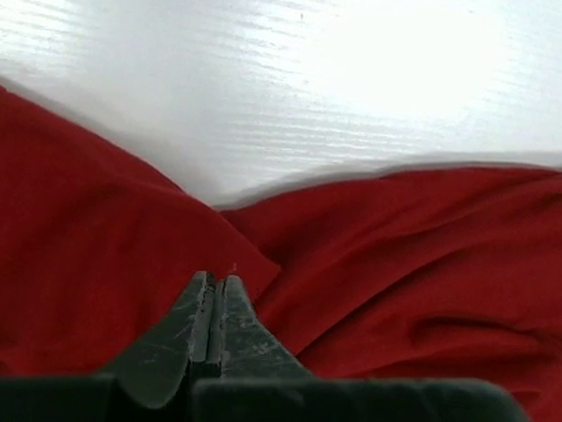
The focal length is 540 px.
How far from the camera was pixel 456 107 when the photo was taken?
0.24m

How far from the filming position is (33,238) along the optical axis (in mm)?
193

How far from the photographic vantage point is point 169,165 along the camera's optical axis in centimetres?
21.1

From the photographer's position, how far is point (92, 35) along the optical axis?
0.19m

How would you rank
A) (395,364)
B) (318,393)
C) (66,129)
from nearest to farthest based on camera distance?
(318,393)
(66,129)
(395,364)

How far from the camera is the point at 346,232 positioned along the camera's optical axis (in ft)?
0.78

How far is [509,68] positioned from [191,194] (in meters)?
0.15

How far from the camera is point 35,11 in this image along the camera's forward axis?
178mm

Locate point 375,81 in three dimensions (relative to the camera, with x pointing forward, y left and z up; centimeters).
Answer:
(22.4, -3.8, 5.3)

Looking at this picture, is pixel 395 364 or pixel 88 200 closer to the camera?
pixel 88 200

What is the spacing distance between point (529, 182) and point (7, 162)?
224 mm

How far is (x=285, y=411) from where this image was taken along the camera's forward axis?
33 mm

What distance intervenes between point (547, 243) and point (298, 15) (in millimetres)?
168

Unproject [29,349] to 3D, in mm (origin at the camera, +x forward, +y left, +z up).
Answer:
(203, 99, -55)

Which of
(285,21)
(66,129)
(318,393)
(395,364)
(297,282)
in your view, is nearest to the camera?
(318,393)

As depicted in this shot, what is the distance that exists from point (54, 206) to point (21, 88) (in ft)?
0.14

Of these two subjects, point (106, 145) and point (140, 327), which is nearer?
point (106, 145)

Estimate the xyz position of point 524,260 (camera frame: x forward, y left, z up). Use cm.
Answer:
(27.5, -12.0, -2.5)

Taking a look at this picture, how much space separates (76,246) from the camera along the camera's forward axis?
7.77 inches

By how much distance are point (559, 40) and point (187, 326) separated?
219 mm

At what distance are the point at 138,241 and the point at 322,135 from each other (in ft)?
0.28

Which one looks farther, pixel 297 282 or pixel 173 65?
pixel 297 282

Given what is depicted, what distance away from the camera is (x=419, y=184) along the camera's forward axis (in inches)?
9.53
